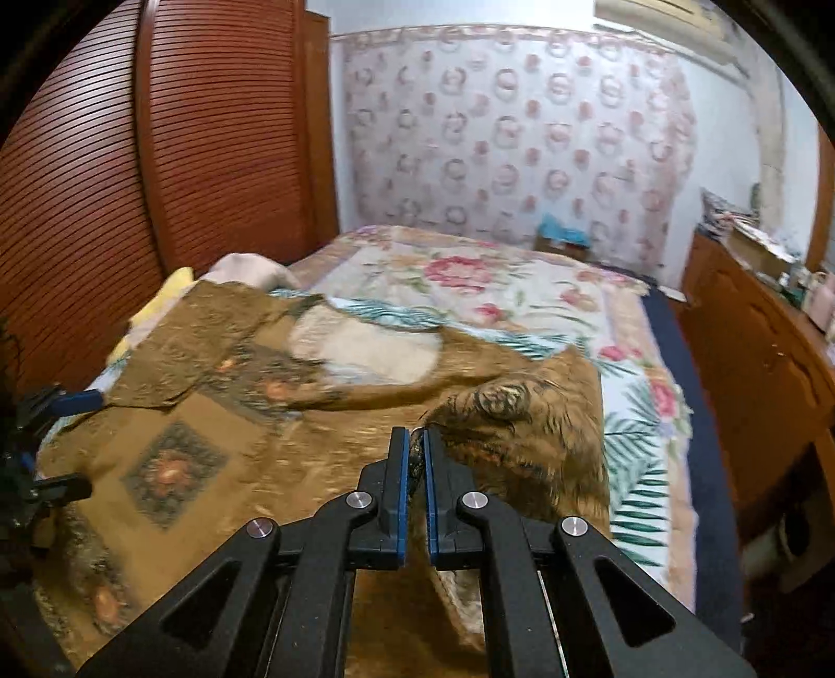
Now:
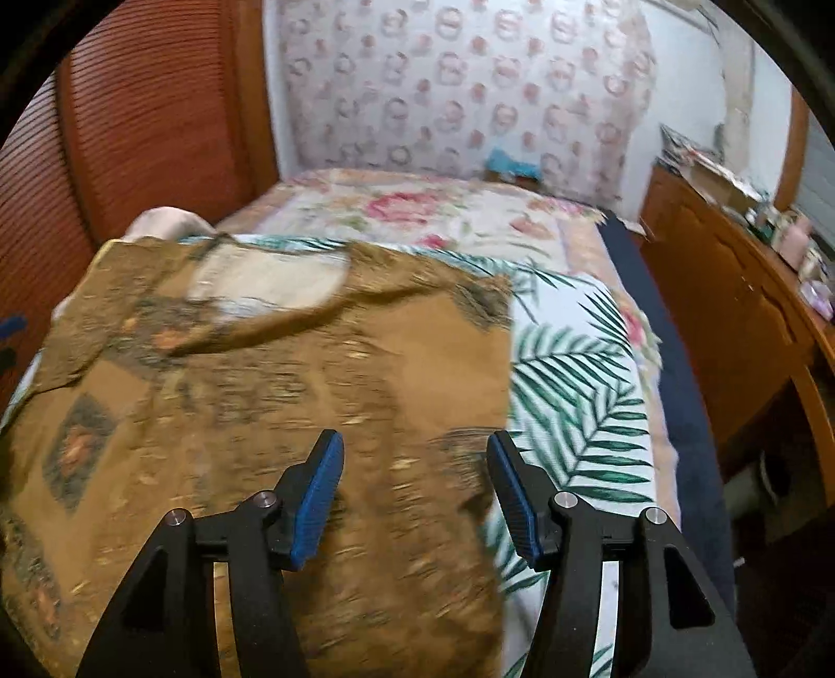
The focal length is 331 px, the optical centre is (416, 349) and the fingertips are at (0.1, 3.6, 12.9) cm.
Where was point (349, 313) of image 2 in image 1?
[446, 392]
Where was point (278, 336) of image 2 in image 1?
[389, 405]
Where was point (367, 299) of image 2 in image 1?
[461, 381]
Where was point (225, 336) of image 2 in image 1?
[341, 399]
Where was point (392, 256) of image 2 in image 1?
[478, 344]
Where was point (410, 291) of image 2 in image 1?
[495, 377]
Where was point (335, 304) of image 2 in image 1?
[436, 384]
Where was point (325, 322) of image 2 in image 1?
[426, 398]
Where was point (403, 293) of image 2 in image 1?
[489, 379]
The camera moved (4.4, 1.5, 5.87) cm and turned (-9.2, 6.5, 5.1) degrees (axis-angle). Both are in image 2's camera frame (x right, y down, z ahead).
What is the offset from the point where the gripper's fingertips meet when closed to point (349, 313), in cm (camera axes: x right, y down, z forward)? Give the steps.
In image 1: (446, 392)
Lens distortion: small
Without the rotation = (446, 392) rotated by (9.2, -6.5, -5.1) degrees = (410, 337)
Disparity in x = 410 - 349 = 61 px
Pixels from centre = 410 - 416 = -6 px
Depth = (focal length * move right - pixels from centre * move ahead) / disparity = (331 * 4.4 - (-6) * 5.87) / 61 = (1456.4 - (-35.22)) / 61 = 1491.62 / 61 = 24.5 cm
Right of the camera: about -5.1 cm
Down from the camera: about -2.8 cm
From the fingertips = (right, down, depth) - fingertips = (-5.1, -2.8, 24.5) - (0.1, 3.6, 12.9) = (-5.2, -6.4, 11.6) cm
If I closed now, would that point be between the fingertips? no
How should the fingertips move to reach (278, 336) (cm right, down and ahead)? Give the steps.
In image 1: (389, 405)
Lens distortion: too large to triangulate
Estimated depth: about 22.9 cm
Right of the camera: about -10.2 cm
Down from the camera: about -1.0 cm
From the fingertips = (right, down, depth) - fingertips = (-10.2, -1.0, 22.9) - (0.1, 3.6, 12.9) = (-10.3, -4.6, 10.0) cm
If I closed now, would that point be between the fingertips? no
